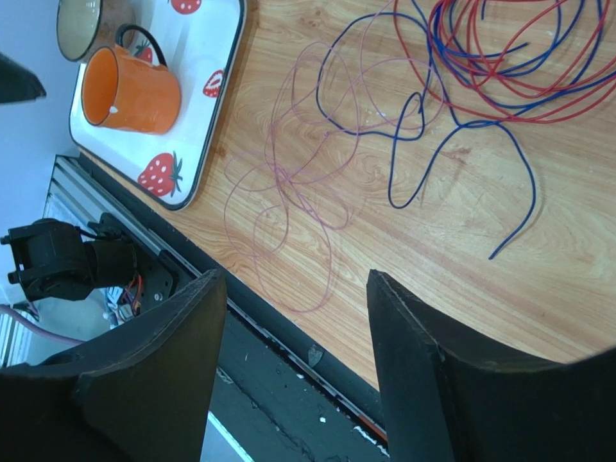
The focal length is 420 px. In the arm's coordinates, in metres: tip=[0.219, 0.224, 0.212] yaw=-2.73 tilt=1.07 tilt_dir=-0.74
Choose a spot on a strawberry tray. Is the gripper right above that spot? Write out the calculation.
Strawberry tray: pixel (192, 58)
Spot straight below the gripper: (460, 260)
Error right in the image ≈ -0.305 m
Error up in the image ≈ 0.240 m
Image right, in the arm's axes = (cos(yaw), sin(yaw)) = (cos(-2.73), sin(-2.73)) = (-0.916, -0.400)
Image up, in the arm's axes = (-sin(yaw), cos(yaw)) = (0.400, -0.916)
Move = error right · image right + error up · image up = -0.305 · (-0.916, -0.400) + 0.240 · (0.400, -0.916) = (0.375, -0.098) m
New position = tip + move = (0.219, 0.224) + (0.375, -0.098) = (0.594, 0.126) m
Length of the move = √(0.375² + (-0.098)²) = 0.388 m
Lined up (within 0.02 m)? 0.388 ≥ 0.02, so no
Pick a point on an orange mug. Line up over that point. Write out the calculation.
Orange mug: pixel (132, 92)
Spot straight below the gripper: (460, 260)
Error right in the image ≈ -0.325 m
Error up in the image ≈ 0.185 m
Image right, in the arm's axes = (cos(yaw), sin(yaw)) = (cos(-2.73), sin(-2.73)) = (-0.916, -0.400)
Image up, in the arm's axes = (-sin(yaw), cos(yaw)) = (0.400, -0.916)
Move = error right · image right + error up · image up = -0.325 · (-0.916, -0.400) + 0.185 · (0.400, -0.916) = (0.372, -0.039) m
New position = tip + move = (0.219, 0.224) + (0.372, -0.039) = (0.591, 0.185) m
Length of the move = √(0.372² + (-0.039)²) = 0.374 m
Lined up already (within 0.02 m)? 0.374 ≥ 0.02, so no
